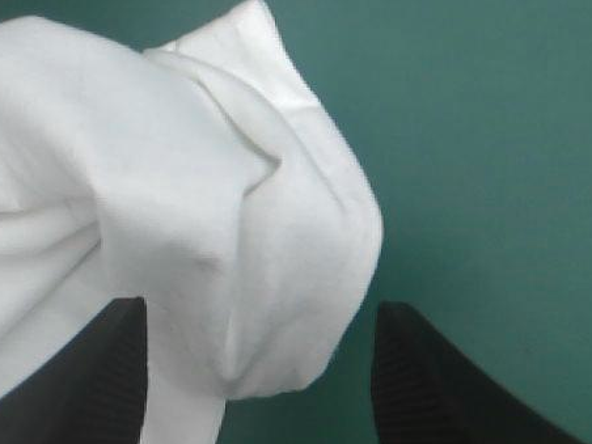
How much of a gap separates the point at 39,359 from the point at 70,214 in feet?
0.14

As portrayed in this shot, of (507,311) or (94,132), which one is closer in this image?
(94,132)

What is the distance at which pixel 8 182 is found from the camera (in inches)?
5.75

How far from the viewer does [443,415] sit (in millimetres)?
87

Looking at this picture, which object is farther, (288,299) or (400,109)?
(400,109)

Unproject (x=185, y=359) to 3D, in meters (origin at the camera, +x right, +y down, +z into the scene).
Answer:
(-0.028, 0.034, 0.162)

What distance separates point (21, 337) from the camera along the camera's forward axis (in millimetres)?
168

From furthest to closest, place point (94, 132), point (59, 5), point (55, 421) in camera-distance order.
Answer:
point (59, 5) → point (94, 132) → point (55, 421)

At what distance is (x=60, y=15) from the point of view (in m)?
0.17

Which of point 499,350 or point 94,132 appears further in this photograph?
point 499,350

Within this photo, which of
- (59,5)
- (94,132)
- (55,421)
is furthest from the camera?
(59,5)

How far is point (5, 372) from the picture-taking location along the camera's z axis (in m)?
0.17

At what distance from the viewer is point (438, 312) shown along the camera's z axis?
0.18 metres

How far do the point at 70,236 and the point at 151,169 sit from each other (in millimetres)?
55

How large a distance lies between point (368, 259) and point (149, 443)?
0.08 m

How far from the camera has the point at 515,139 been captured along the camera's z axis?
176 mm

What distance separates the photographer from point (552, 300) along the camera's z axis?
0.18 m

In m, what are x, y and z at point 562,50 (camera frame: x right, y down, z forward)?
(0.070, -0.045, 0.173)

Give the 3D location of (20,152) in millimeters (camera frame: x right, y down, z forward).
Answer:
(-57, -14, 130)

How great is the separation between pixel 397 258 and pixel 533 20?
72mm

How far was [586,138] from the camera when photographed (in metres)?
0.18

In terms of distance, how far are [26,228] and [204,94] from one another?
2.22 inches

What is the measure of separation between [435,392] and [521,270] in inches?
3.90
